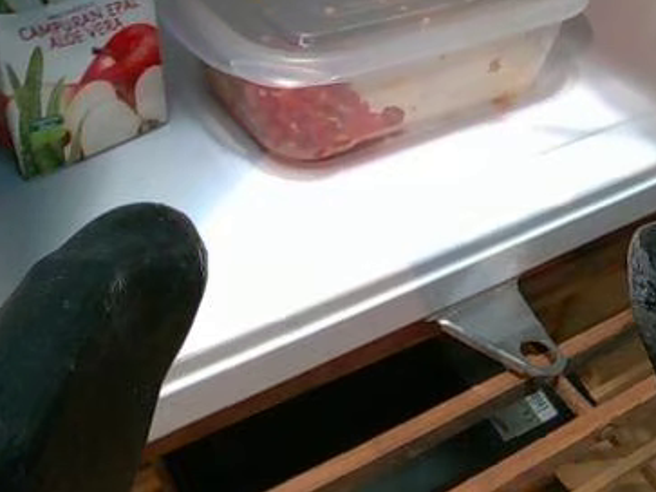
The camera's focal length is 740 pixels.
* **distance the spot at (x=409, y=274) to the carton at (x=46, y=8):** 160 millimeters.
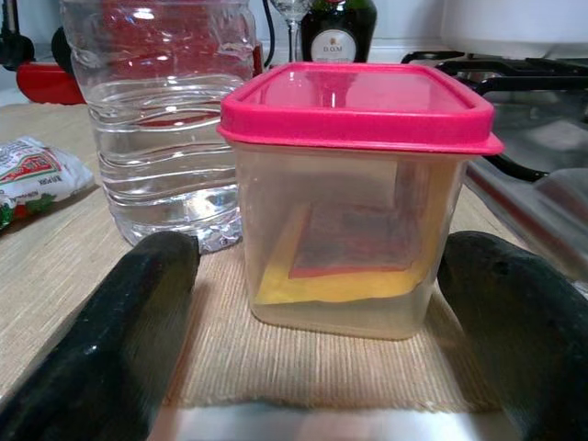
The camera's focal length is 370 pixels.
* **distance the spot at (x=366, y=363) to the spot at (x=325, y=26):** 412 millimeters.
